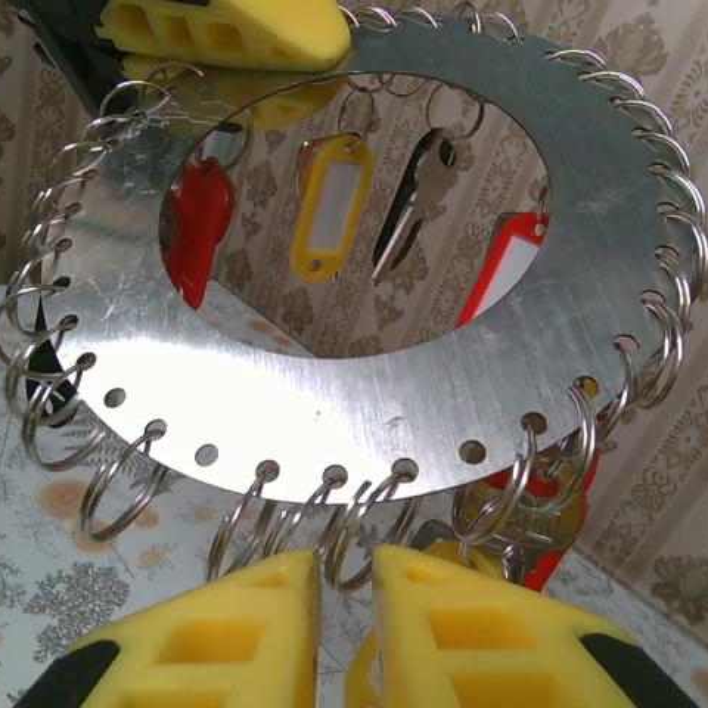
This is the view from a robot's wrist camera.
Suppose the yellow tag @ (326, 207) and the red key @ (198, 221) swapped positions. From the camera's view, which side of the red key @ (198, 221) would the yellow tag @ (326, 207) sit on, right or left?
Answer:
left
From the camera's viewpoint, should the yellow tag @ (326, 207) be moved left or right to close the sideways gap to the red key @ (198, 221)?
Answer:
left
